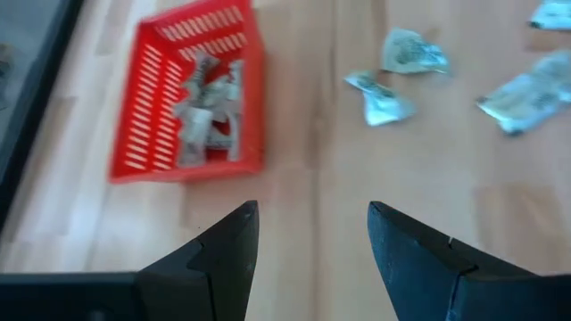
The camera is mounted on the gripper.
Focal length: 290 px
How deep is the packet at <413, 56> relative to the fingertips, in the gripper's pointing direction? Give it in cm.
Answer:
Close to 13.0 cm.
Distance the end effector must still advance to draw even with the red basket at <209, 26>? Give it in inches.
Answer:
That'd be 7.2 in.
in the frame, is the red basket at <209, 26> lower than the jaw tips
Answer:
No.
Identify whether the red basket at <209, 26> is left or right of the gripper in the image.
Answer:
The answer is left.
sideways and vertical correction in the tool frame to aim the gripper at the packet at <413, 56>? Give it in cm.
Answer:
The gripper should go 8.2 cm to the right and 5.7 cm up.
